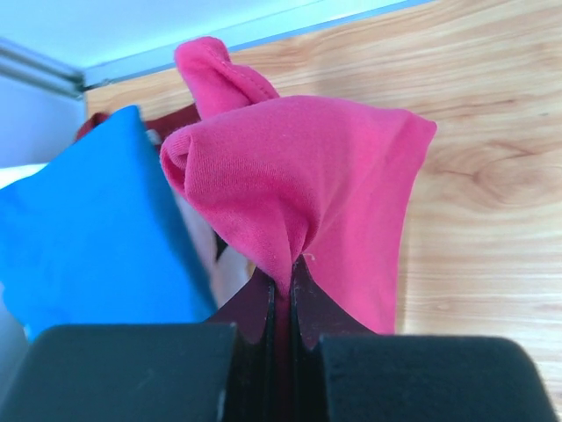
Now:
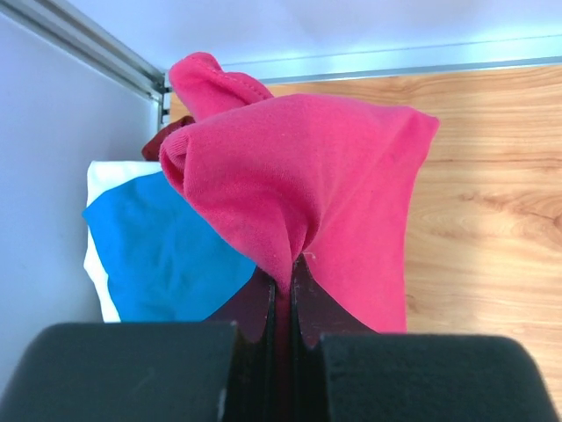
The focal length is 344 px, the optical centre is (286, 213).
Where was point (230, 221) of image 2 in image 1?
moved
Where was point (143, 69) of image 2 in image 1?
[63, 74]
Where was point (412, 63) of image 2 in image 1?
[309, 20]
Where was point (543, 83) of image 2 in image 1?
[448, 18]
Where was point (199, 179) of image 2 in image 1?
moved
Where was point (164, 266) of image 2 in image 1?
[48, 267]
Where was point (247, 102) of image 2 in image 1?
moved
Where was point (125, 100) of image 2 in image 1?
[47, 105]
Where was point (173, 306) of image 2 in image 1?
[64, 305]
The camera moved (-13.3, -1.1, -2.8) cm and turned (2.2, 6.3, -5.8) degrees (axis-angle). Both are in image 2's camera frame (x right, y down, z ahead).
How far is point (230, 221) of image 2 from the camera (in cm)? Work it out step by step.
Same point in image 1: it moved, so can't triangulate
Depth: about 11.0 cm
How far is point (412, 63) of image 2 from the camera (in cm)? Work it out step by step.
Same point in image 1: (309, 20)
Lens distortion: small
With the camera's turn undone = (309, 20) rotated by (-2.2, -6.3, 5.8) degrees = (289, 39)
Parallax in x = 289 - 412 = -123 px
Pixels from centre = 289 - 286 = 3 px
Depth = (focal length * move right - pixels from centre * move ahead) / parallax = (344 * (-13.3) - 3 * (-2.8)) / (-123) = (-4575.2 - (-8.4)) / (-123) = -4566.8 / (-123) = 37.1 cm
